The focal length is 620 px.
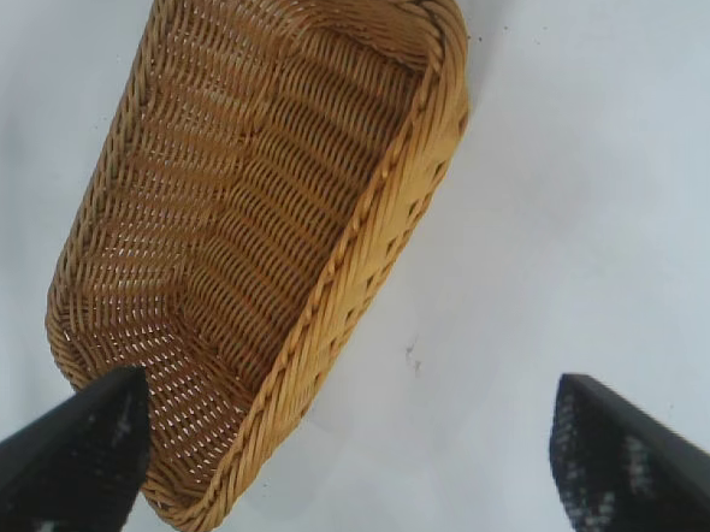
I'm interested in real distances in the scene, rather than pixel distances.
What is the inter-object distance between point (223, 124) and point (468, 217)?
0.16 meters

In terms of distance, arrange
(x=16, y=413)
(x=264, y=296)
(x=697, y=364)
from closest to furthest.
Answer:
(x=697, y=364), (x=264, y=296), (x=16, y=413)

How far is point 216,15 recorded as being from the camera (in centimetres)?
32.9

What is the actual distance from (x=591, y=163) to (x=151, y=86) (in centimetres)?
23.0

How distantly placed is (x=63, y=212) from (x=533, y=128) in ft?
1.25

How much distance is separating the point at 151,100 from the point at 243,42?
0.06 meters

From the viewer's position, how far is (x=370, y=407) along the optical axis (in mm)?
334

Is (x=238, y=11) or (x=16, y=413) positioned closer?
(x=238, y=11)

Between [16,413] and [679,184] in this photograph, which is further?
[16,413]

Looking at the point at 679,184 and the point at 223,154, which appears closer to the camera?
the point at 679,184

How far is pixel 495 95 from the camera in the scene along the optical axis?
0.964 feet

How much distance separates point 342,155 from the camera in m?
0.34

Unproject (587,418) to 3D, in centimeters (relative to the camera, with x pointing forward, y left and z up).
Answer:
(10.6, -4.0, -2.6)

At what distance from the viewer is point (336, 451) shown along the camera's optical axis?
34.7 cm

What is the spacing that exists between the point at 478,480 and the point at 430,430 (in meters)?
0.03

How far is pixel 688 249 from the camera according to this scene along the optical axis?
0.26m

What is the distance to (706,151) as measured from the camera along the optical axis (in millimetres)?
251

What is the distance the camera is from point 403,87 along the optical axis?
12.44 inches

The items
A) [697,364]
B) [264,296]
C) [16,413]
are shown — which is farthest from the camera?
[16,413]

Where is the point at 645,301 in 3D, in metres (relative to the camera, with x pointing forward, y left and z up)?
(0.261, -0.124, -0.015)

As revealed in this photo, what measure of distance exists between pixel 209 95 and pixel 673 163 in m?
0.24

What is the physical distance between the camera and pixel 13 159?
53.3 cm

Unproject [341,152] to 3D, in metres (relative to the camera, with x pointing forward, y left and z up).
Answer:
(0.339, 0.008, 0.064)
